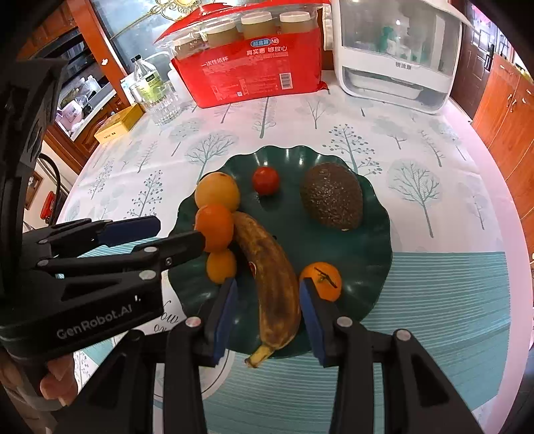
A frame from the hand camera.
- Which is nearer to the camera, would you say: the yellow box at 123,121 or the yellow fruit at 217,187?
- the yellow fruit
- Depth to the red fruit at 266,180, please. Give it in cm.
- 23 centimeters
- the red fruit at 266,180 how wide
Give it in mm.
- 32 millimeters
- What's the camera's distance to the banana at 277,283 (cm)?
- 16 centimeters
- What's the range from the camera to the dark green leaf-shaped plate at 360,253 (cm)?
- 19 centimeters
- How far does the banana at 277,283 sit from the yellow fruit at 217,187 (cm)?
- 12 centimeters
